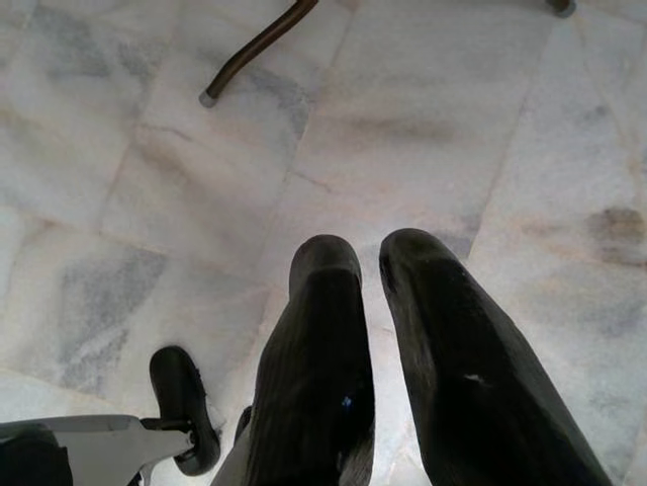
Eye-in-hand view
The range from the camera to the point at (162,194) is 684 mm.
The distance from the point at (526,192) to the point at (212,159) is 521 mm.
In this image, the depth of the point at (526,192) is roughly 666 mm.
From where the picture was taken, the point at (552,105) is about 683 mm away.
